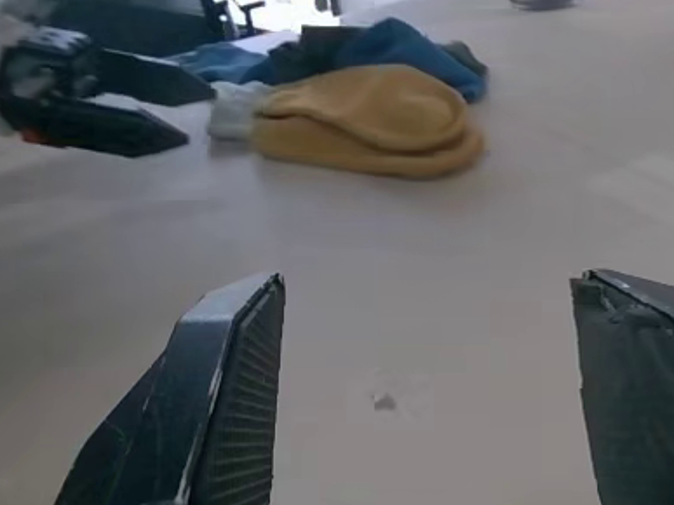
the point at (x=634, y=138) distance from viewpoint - 41.3 cm
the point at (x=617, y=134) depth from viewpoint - 41.9 cm
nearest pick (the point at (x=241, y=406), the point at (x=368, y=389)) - the point at (x=241, y=406)
